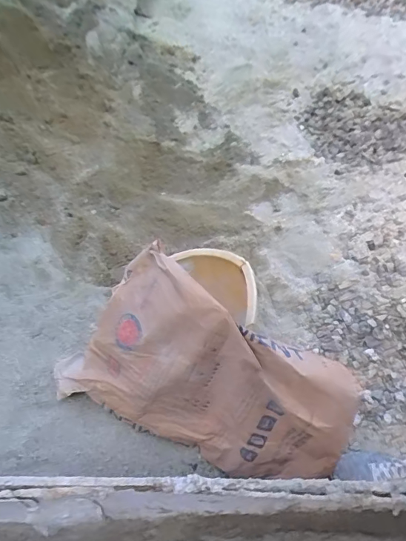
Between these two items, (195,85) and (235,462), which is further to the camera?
(195,85)

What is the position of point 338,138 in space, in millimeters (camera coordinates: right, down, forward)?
(545, -530, 1699)

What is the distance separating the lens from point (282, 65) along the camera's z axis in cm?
197.1

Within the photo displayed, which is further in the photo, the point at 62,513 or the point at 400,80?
the point at 400,80

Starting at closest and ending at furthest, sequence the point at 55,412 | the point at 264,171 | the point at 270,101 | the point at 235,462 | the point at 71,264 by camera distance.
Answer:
1. the point at 235,462
2. the point at 55,412
3. the point at 71,264
4. the point at 264,171
5. the point at 270,101

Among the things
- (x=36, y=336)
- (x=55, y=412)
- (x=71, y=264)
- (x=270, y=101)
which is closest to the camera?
(x=55, y=412)

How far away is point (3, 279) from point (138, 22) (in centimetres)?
159.5

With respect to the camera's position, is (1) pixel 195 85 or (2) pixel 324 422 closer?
(2) pixel 324 422

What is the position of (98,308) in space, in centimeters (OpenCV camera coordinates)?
(-31.1, 11.3, 125.7)

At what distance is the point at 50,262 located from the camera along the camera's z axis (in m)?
1.41

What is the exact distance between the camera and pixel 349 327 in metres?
1.21

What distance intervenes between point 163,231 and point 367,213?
0.69 m

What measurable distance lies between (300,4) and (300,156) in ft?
3.22

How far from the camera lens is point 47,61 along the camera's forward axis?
6.871 ft

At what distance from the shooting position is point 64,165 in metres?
1.64

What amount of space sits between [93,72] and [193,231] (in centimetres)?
112.2

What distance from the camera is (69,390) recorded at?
101.7 centimetres

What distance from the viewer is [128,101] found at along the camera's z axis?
1909mm

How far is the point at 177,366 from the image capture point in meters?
0.86

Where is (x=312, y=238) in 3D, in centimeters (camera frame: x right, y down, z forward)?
(35.6, -10.5, 138.0)

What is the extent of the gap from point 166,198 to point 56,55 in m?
1.12

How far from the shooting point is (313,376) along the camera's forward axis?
806mm

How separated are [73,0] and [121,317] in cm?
190.8
